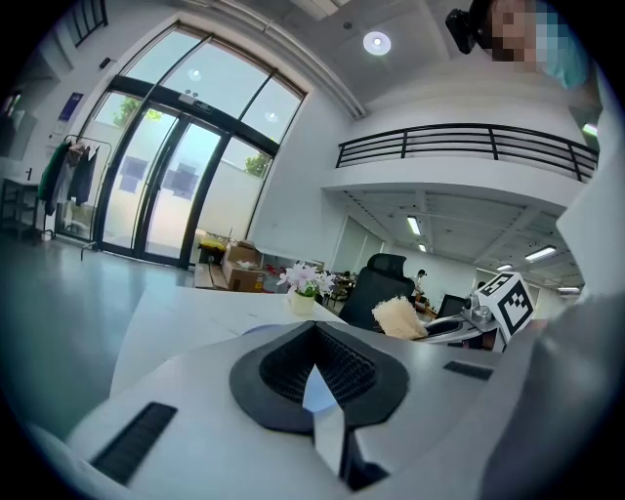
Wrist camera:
Q: Estimate depth: the point at (187, 178). (in meters)
A: 1.8 m.
Q: depth from camera for the point at (385, 136)
(in meters)
A: 2.5 m.
Q: Give the pixel coordinates of a sponge.
A: (398, 317)
